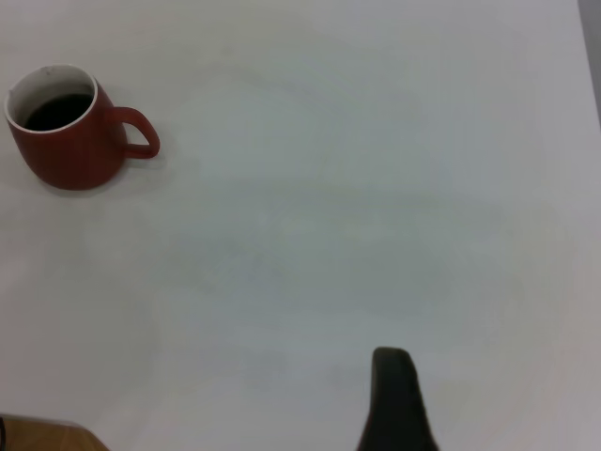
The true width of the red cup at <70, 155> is 9.2 cm.
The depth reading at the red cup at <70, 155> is 51.2 cm.
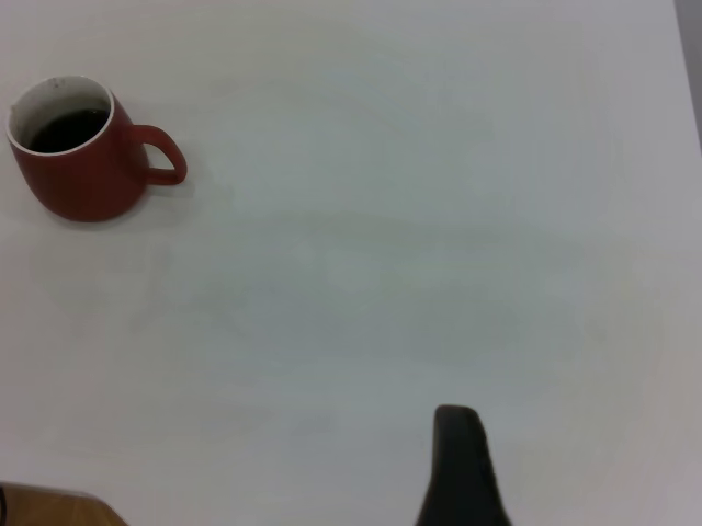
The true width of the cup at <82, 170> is 9.1 cm.
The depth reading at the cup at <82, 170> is 50.2 cm.
